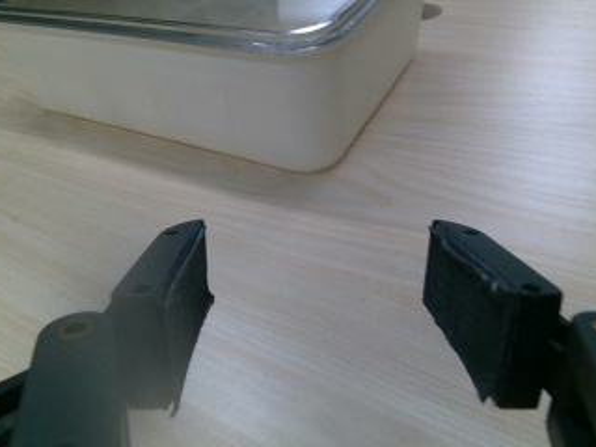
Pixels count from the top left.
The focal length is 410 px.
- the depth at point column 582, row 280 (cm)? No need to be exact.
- Close to 17 cm.
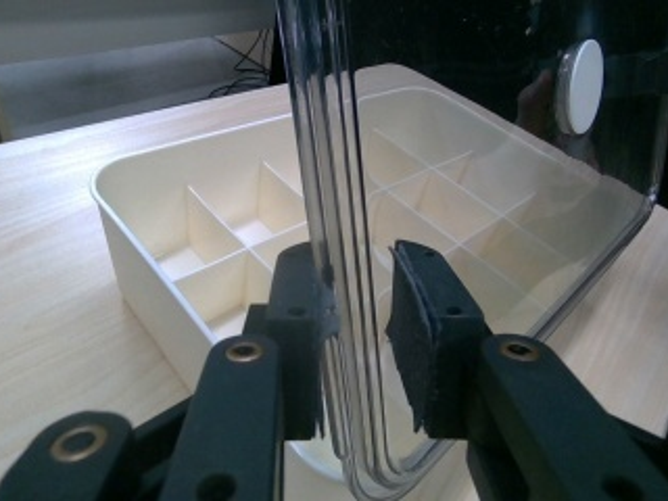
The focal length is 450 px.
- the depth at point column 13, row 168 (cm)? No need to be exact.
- Close to 31 cm.
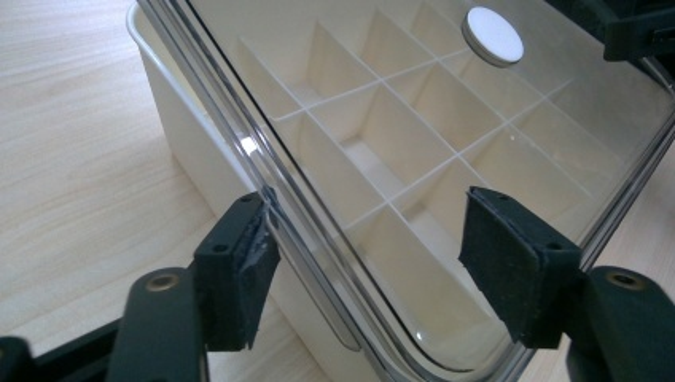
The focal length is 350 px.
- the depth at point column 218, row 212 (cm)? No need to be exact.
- Close to 17 cm.
